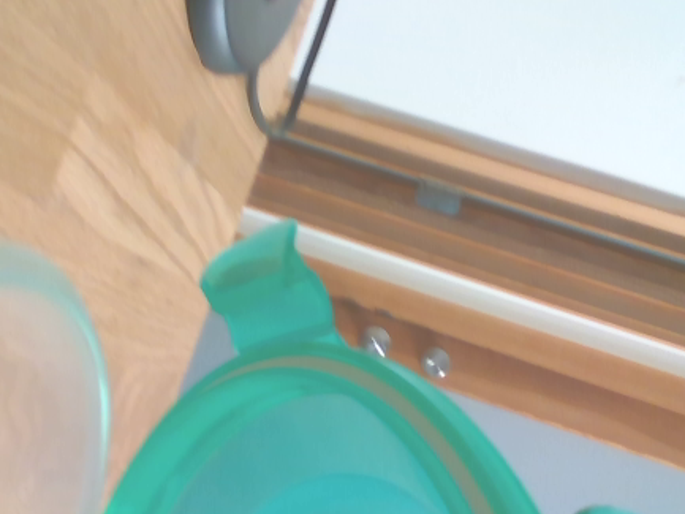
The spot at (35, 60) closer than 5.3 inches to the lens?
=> no
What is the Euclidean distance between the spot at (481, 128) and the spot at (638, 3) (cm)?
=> 17.8 centimeters
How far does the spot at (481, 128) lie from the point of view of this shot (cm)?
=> 80.3 centimeters
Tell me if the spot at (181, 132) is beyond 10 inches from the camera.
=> yes
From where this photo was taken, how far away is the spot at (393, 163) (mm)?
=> 851 millimeters
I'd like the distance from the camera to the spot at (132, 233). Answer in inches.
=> 17.5 inches
